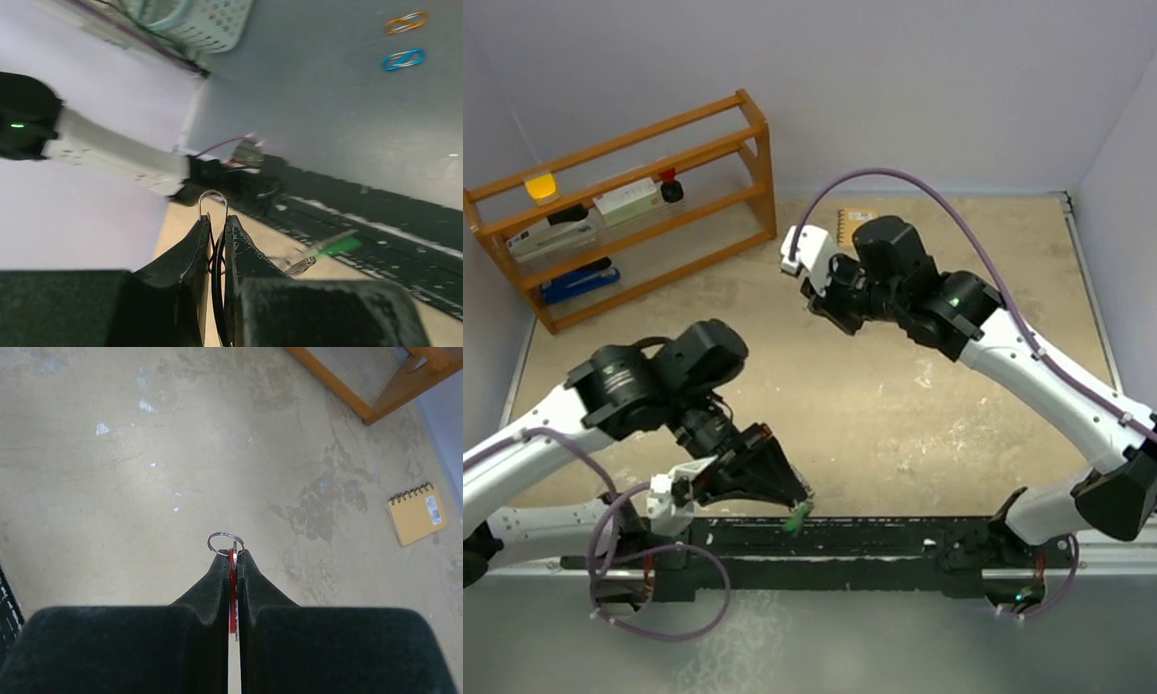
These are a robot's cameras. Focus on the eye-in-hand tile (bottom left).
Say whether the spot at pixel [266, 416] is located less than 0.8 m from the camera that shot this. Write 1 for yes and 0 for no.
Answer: 1
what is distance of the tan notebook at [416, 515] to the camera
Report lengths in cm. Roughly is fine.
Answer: 49 cm
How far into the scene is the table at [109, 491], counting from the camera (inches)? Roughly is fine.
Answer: 15 in
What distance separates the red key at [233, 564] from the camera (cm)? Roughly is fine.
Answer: 12 cm
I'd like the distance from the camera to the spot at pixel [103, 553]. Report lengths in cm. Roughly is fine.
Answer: 38 cm
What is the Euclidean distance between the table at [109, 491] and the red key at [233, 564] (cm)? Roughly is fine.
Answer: 33 cm
